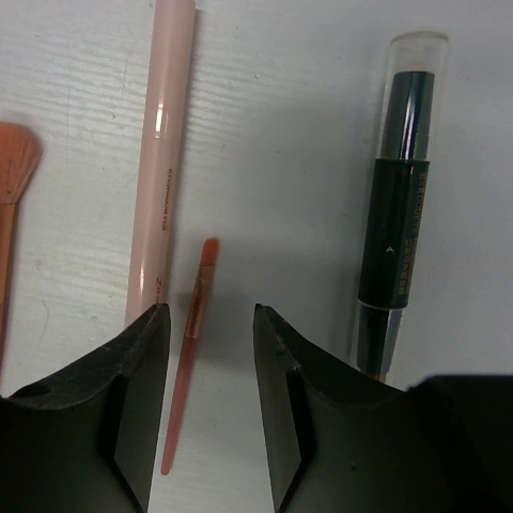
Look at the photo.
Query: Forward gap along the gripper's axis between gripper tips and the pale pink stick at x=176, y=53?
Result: 5.9 cm
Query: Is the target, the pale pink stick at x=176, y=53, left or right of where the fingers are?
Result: left
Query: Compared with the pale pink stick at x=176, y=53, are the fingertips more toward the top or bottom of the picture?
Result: bottom
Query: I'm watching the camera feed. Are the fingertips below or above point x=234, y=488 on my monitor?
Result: above
